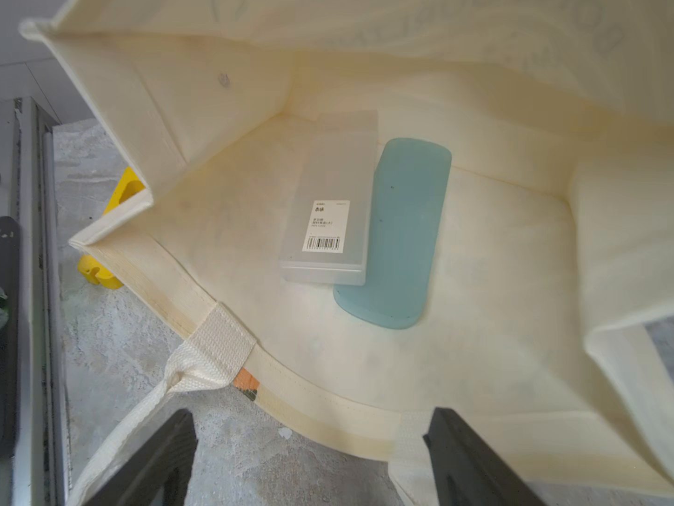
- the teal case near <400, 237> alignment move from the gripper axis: Right by 7.5 cm, down by 3.3 cm.
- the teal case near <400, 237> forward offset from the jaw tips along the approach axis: 18.4 cm.
